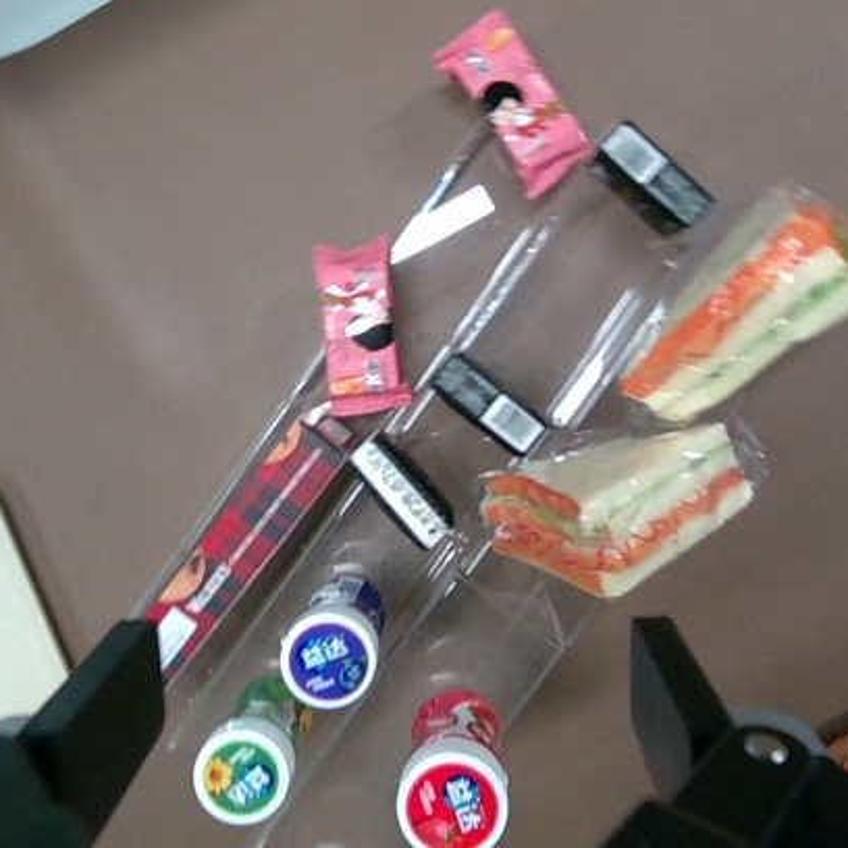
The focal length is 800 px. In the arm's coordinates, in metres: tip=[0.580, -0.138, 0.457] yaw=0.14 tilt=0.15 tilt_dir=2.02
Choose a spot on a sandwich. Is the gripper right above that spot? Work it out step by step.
Sandwich: pixel (757, 310)
Spot straight below the gripper: (473, 429)
Gap right in the image ≈ 0.148 m
Gap up in the image ≈ 0.074 m
Image right, in the arm's axes = (cos(yaw), sin(yaw)) = (cos(0.14), sin(0.14)) = (0.990, 0.140)
Image up, in the arm's axes = (-sin(yaw), cos(yaw)) = (-0.140, 0.990)
Move = gap right × image right + gap up × image up = 0.148 × (0.990, 0.140) + 0.074 × (-0.140, 0.990) = (0.136, 0.094) m
New position = tip + move = (0.580, -0.138) + (0.136, 0.094) = (0.716, -0.044) m
Length of the move = √(0.136² + 0.094²) = 0.165 m
Lined up (within 0.02 m)? 0.165 ≥ 0.02, so no
